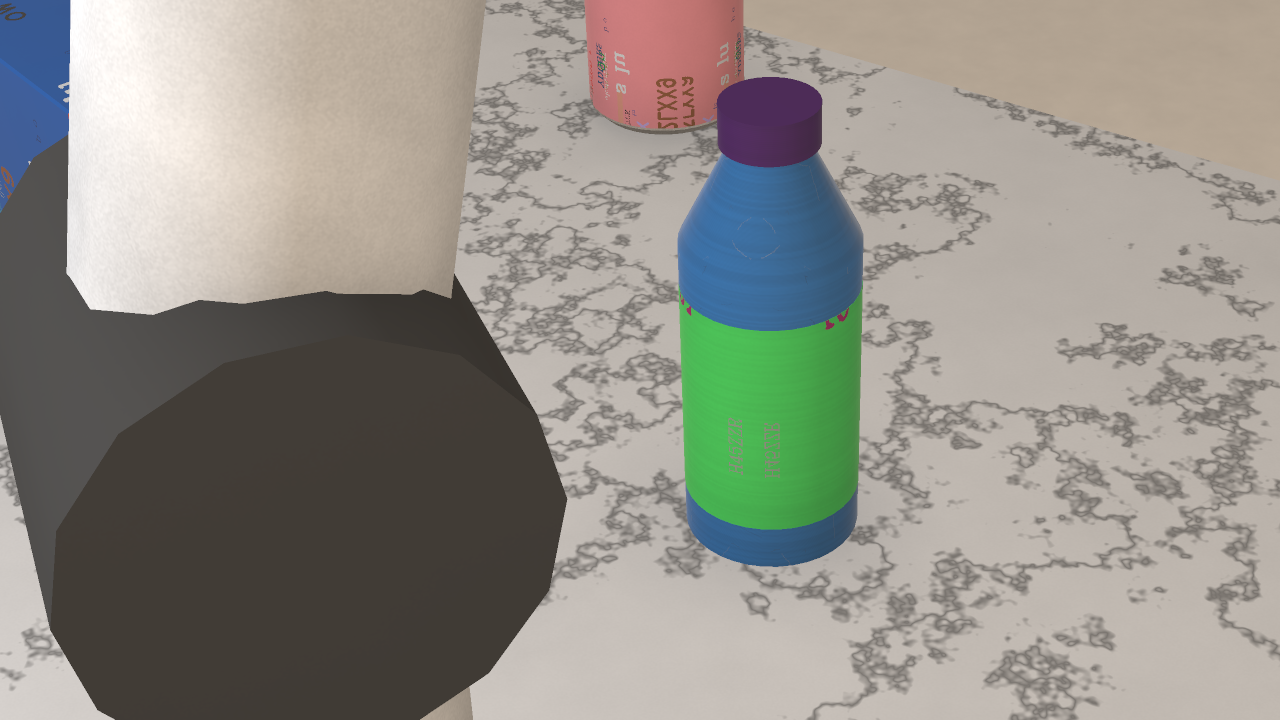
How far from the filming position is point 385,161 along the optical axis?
387 millimetres

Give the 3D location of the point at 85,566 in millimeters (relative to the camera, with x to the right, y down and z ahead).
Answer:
(-98, 37, 388)

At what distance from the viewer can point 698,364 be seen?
65.4 cm

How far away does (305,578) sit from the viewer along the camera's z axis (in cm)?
40.7

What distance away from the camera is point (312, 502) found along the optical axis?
39.9 cm

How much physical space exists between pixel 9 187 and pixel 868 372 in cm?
29.6

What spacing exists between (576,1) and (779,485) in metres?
0.421

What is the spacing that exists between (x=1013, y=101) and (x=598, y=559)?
78.30 inches

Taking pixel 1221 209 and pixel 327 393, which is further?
pixel 1221 209

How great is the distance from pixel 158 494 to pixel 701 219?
277mm

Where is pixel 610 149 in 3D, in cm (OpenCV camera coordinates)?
(-1.2, -8.7, 90.8)

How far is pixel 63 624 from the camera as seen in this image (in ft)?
1.289

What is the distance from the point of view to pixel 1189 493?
27.81 inches

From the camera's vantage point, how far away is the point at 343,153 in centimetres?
38.1

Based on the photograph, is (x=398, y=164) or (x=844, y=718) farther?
(x=844, y=718)

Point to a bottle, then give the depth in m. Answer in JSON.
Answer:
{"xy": [770, 336], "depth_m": 0.635}

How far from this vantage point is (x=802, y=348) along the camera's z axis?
63.9 cm

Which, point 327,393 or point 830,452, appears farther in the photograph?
point 830,452
